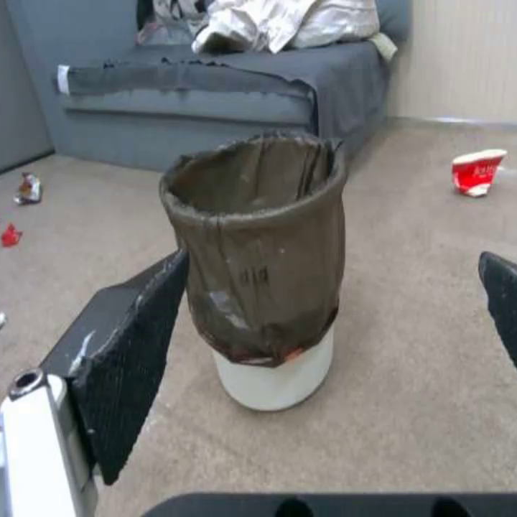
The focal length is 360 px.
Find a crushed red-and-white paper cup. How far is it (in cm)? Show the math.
Position in the image: (474, 169)
Endpoints: (456, 158), (493, 176)
Apparent size = sqrt((493 - 456)^2 + (176 - 158)^2) = 41 px
Actual size: about 11.7 cm
Depth = focal length * actual size / apparent size = 360 * 11.7 / 41 = 102.7 cm
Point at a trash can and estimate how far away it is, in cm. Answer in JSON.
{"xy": [235, 239], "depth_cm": 39.5}
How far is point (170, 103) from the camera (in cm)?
117.0
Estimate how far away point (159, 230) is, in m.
1.012
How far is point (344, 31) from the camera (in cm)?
117.2
